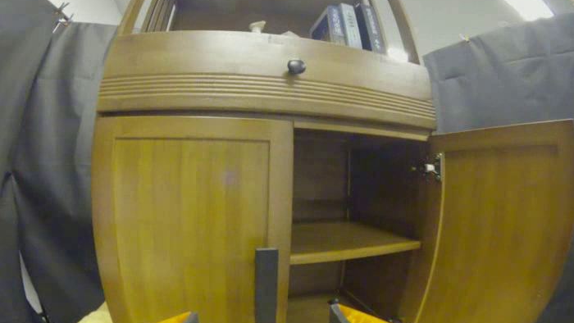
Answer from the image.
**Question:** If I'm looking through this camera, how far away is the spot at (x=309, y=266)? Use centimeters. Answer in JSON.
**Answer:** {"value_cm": 73.7}

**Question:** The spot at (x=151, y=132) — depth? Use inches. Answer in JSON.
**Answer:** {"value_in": 12.2}

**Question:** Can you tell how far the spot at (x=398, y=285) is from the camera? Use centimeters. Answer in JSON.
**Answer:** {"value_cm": 48.3}

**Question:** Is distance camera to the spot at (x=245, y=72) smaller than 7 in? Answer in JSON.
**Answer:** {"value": false}

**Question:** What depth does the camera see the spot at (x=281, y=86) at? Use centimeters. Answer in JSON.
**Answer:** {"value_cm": 37.2}

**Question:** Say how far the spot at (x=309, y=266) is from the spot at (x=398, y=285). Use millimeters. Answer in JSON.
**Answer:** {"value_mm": 317}

